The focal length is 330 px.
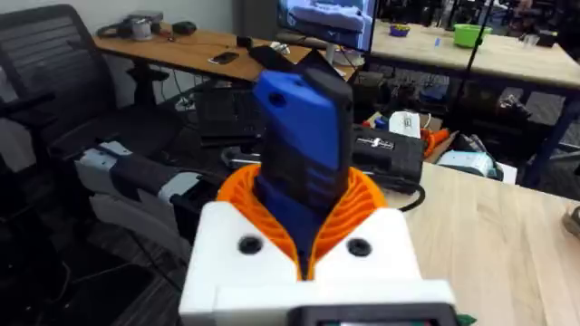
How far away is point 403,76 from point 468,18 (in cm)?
86.7

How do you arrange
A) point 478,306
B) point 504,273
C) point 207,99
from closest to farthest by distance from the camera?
1. point 478,306
2. point 504,273
3. point 207,99

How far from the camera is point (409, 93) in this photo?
3.02 meters

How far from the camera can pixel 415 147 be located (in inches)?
32.45

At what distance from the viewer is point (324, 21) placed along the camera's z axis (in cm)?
158.2

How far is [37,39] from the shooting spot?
1.43 meters

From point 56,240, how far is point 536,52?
3.20 metres

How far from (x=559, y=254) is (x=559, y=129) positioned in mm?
1792

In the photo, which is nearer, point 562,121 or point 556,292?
point 556,292

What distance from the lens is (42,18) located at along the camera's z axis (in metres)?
1.44

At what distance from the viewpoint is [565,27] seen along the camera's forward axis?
4804 mm

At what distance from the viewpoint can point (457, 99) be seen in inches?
82.87

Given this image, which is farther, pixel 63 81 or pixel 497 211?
pixel 63 81

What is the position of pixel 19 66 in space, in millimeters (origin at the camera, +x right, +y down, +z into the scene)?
(-1141, -380, 1374)

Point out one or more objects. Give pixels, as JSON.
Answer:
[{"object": "screwdriver", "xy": [304, 136]}]

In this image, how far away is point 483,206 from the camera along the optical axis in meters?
0.76

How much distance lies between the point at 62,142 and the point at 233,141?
3.632ft

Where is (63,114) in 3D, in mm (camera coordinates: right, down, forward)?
(-1093, -206, 1570)
